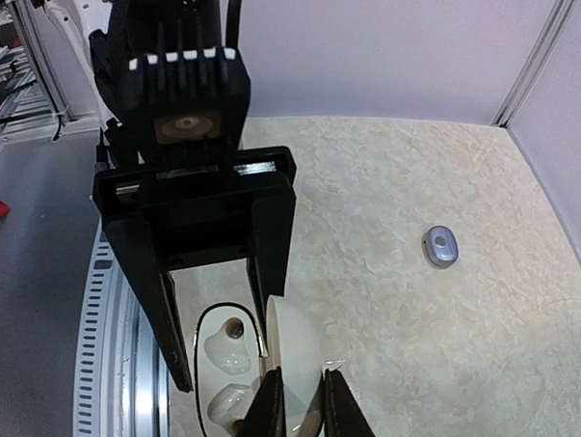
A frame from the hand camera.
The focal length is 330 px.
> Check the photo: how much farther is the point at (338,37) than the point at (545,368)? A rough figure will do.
approximately 17cm
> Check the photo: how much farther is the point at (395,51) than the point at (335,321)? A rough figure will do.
approximately 16cm
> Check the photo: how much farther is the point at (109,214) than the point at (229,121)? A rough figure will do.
approximately 5cm
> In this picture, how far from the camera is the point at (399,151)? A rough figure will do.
approximately 57cm
